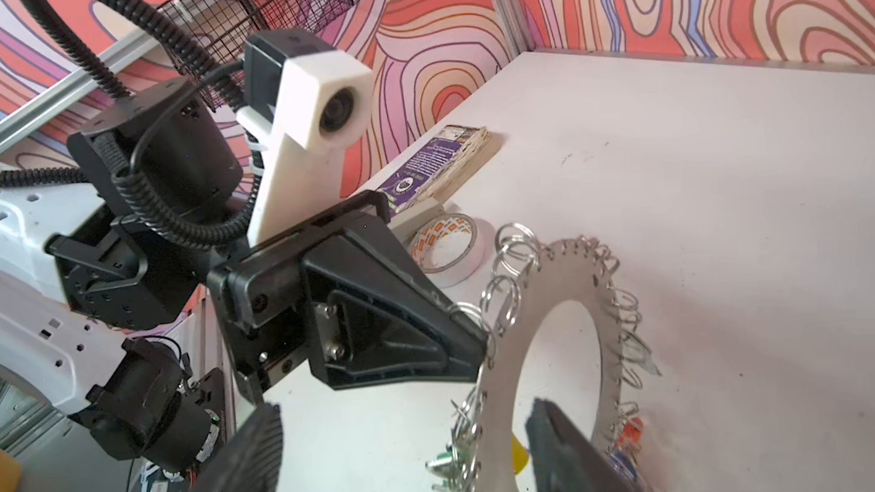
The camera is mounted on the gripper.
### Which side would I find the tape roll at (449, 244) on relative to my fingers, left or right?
Right.

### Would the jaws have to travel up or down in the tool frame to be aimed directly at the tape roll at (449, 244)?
Down.

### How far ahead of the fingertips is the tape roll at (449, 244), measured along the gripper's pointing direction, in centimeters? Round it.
36 cm.

